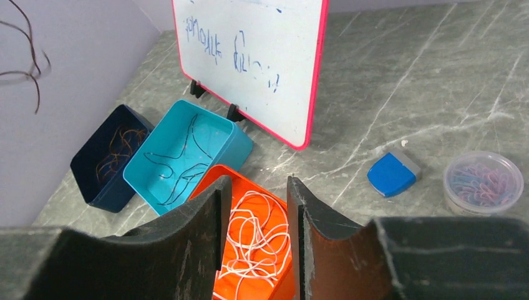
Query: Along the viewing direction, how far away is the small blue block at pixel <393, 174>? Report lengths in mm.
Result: approx. 318 millimeters
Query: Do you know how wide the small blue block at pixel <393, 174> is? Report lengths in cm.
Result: approx. 5.3 centimeters
